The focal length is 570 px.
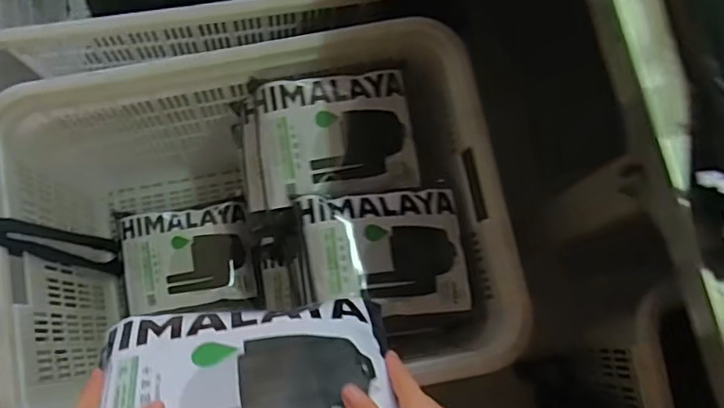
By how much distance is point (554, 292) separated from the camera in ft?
4.159

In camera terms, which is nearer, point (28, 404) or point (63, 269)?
point (28, 404)

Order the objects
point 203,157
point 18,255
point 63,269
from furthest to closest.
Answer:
1. point 203,157
2. point 63,269
3. point 18,255

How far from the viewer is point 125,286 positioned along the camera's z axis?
114.5cm

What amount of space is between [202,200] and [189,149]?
11.8 centimetres

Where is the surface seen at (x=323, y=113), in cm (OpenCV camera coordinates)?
(-6.9, -14.8, 96.4)

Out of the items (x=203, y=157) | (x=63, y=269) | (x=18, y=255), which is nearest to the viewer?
(x=18, y=255)

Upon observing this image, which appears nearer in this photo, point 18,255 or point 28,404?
point 28,404

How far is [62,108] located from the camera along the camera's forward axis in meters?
0.939

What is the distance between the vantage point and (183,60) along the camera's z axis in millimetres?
978

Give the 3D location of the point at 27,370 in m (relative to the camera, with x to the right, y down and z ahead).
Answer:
(-0.516, 0.256, 0.818)

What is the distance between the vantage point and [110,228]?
1.219m

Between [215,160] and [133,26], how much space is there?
34.8 cm

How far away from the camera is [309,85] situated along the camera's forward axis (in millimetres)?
968

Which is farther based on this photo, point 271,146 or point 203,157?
point 203,157

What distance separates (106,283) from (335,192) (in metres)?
0.574

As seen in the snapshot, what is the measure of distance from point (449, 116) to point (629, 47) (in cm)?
46.6

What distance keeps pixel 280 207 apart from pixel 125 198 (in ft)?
1.597

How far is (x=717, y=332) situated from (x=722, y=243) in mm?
71

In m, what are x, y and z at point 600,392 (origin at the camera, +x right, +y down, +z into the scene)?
(0.453, 0.365, 1.149)

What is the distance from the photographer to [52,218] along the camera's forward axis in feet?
3.333

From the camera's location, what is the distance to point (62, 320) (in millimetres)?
982

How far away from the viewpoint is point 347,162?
3.210ft
